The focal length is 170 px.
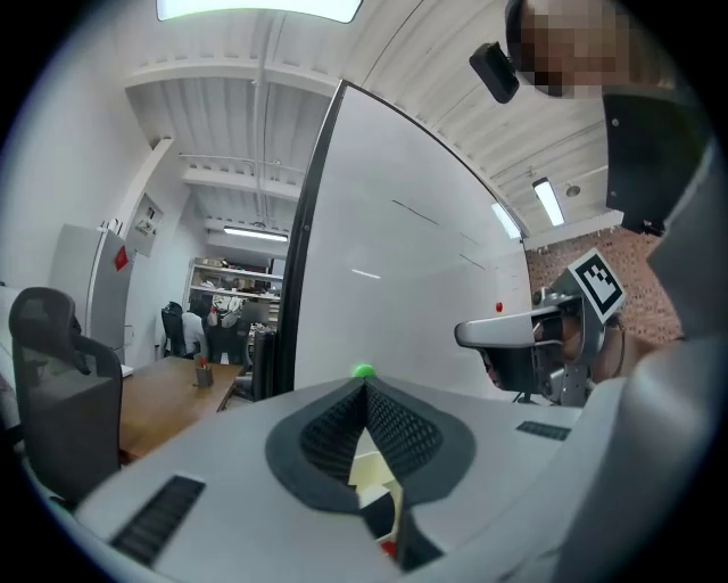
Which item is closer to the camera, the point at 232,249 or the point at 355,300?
the point at 355,300

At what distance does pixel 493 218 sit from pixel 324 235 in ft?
2.509

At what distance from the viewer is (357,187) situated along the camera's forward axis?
10.21 inches

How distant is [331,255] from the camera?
22.2cm

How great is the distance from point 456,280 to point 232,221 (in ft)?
15.914

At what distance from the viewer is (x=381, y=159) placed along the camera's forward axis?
0.301 metres

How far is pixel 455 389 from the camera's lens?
0.321 m

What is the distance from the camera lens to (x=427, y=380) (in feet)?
0.915

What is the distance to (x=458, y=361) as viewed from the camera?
335 mm

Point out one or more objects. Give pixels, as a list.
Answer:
- box [371,474]

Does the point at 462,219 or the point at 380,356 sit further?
the point at 462,219

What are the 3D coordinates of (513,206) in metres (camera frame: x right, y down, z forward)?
(2.737, -1.531, 2.375)

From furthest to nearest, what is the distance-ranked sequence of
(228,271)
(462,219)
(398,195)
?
(228,271) → (462,219) → (398,195)

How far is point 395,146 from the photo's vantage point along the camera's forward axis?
1.101 feet

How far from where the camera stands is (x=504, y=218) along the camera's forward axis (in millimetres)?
743

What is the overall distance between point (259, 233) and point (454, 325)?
3.846 metres

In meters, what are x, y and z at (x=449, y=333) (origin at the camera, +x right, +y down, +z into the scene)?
(0.176, 0.089, 0.326)

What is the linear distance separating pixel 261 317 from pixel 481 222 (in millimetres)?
3730
